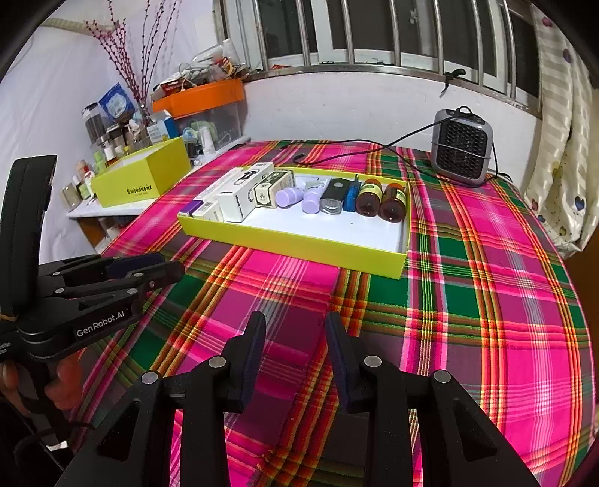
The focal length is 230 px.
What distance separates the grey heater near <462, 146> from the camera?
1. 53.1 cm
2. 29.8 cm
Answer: 2. 29.8 cm
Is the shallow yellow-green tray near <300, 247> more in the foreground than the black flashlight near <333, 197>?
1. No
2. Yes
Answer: 2. Yes
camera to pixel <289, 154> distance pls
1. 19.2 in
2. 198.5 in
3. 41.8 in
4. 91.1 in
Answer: 1. 19.2 in
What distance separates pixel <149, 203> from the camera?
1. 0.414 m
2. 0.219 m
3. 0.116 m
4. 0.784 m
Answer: 1. 0.414 m
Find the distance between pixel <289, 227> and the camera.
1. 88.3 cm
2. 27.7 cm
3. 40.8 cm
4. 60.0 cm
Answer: 2. 27.7 cm
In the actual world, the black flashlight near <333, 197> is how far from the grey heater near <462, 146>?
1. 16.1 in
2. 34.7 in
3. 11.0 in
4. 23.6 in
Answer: 3. 11.0 in
